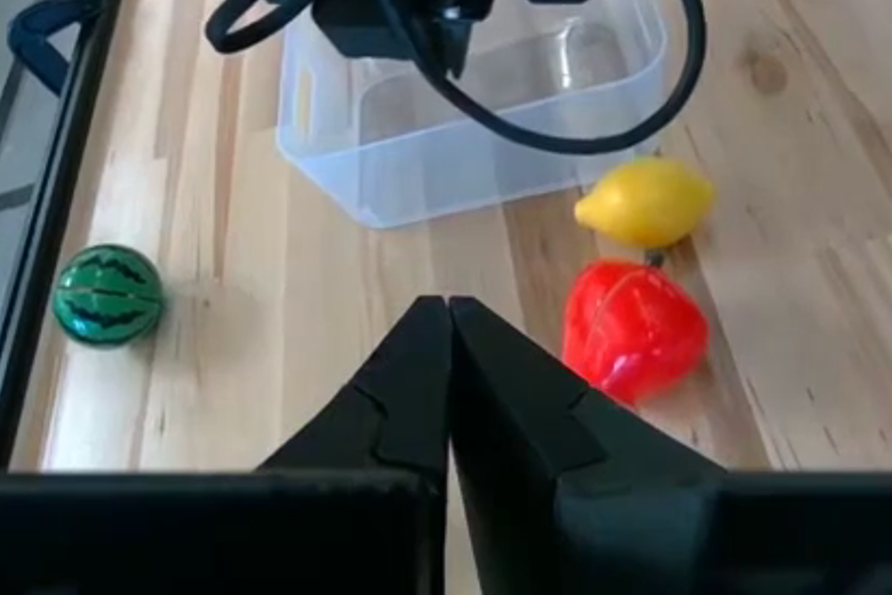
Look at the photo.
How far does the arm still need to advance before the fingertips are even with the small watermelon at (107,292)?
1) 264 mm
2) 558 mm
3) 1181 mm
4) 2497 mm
1)
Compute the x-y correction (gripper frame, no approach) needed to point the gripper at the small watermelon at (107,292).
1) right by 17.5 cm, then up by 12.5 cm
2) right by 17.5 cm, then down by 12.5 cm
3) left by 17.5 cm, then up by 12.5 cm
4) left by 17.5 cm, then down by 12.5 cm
4)
